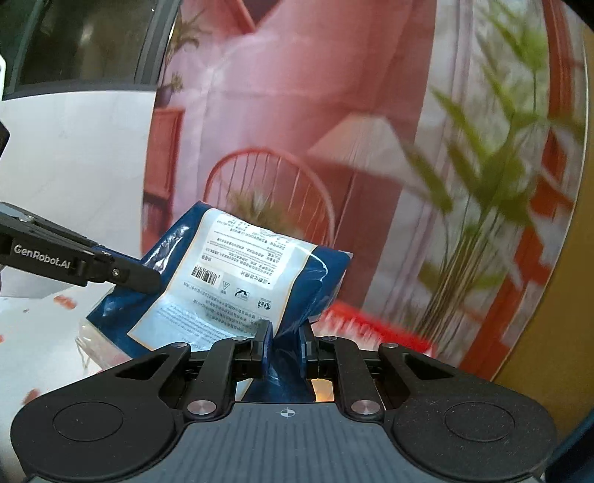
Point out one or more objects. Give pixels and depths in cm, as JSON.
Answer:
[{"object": "white wall", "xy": [81, 156], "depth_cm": 88.7}]

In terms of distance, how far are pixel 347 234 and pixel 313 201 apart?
111 millimetres

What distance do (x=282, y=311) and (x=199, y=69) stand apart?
2.871 ft

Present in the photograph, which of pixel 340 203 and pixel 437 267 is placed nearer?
pixel 437 267

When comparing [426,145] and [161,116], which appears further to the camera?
[161,116]

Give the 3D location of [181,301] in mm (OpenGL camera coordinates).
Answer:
(-68, -35, -152)

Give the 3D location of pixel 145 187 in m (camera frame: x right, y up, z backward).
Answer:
(-0.570, 0.213, -0.937)

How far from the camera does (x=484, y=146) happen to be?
1.490 ft

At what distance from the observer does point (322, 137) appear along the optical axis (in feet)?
2.016

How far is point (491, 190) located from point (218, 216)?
1.787 ft

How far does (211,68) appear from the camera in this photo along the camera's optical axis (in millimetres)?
704

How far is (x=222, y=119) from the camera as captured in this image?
724 mm

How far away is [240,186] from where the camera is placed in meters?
0.744

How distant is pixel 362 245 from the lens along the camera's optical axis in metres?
0.627

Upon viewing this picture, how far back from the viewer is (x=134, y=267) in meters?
0.148

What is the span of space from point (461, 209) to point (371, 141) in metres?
0.241

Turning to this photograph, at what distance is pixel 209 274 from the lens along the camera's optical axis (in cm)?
15.9
